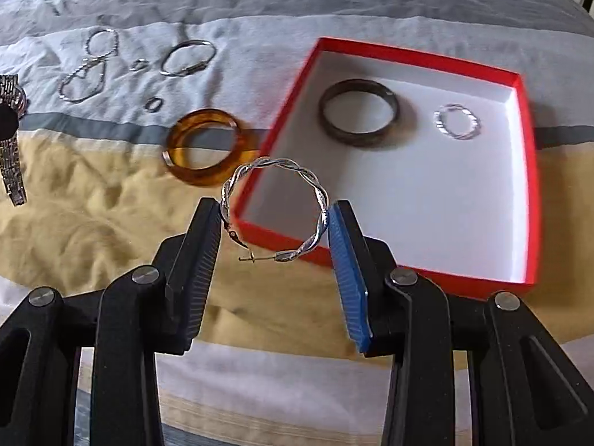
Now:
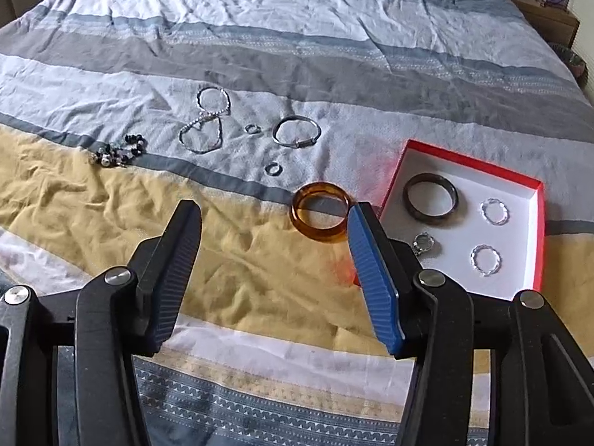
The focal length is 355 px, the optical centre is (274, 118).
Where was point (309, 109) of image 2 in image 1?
[206, 31]
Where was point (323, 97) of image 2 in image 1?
[223, 14]
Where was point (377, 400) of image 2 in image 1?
[274, 420]
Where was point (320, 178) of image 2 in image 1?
[206, 106]
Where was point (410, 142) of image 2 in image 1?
[325, 41]
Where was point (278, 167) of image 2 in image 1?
[160, 101]
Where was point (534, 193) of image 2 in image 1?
[510, 92]
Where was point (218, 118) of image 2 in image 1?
[104, 61]
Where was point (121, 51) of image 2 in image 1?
[28, 20]
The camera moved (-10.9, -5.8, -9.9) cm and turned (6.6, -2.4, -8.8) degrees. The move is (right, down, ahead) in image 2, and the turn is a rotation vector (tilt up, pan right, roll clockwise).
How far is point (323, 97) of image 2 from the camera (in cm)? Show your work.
Same point in image 1: (223, 14)
Lens distortion: small
Corrected for the turn = (223, 14) rotated by (-6.6, 2.4, 8.8) degrees = (252, 52)
Shift in x = 252 − 323 = -71 px
Pixels from centre = 252 − 274 = -22 px
Depth = (focal length × move right − pixels from centre × move ahead) ÷ shift = (355 × (-10.9) − (-22) × (-9.9)) ÷ (-71) = (-3869.5 − 217.8) ÷ (-71) = -4087.3 ÷ (-71) = 57.6 cm
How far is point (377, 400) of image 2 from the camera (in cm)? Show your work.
Same point in image 1: (274, 420)
Lens distortion: too large to triangulate
Estimated depth ≈ 22.7 cm
